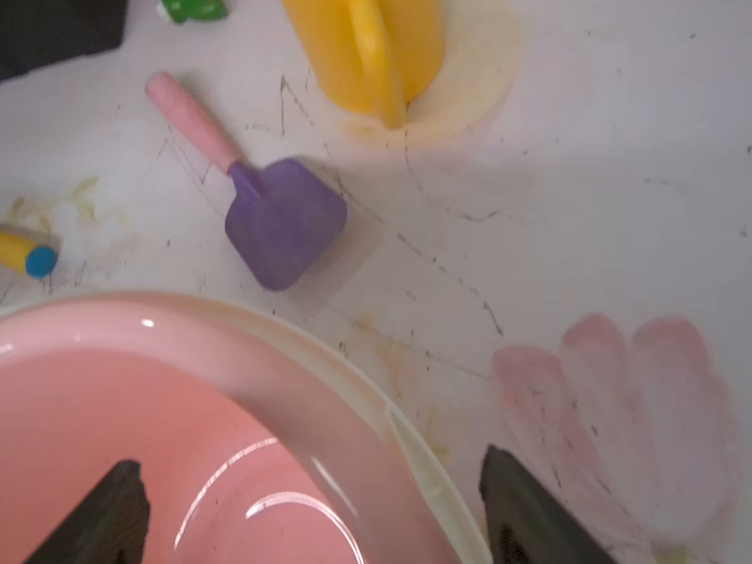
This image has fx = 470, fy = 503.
> Looking at this frame, should the TCP go left to align with the purple spade seen at (285, 216)?
A. No
B. Yes
B.
> Please estimate how far the purple spade seen at (285, 216) lies ahead of the gripper tips along its pointing axis.
A. 0.218 m
B. 0.780 m
C. 0.413 m
D. 0.115 m
A.
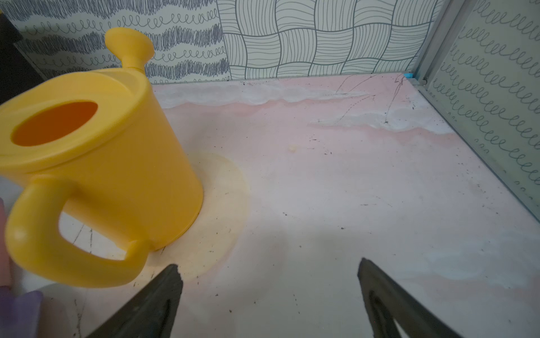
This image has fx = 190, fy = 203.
> Looking at this frame, should the TCP go left to align with the yellow watering can seen at (92, 154)?
A. No
B. Yes
B.
> Please estimate how far the yellow watering can seen at (92, 154) lies ahead of the gripper tips along its pointing axis.
A. 0.029 m
B. 0.263 m
C. 0.060 m
D. 0.126 m
A.
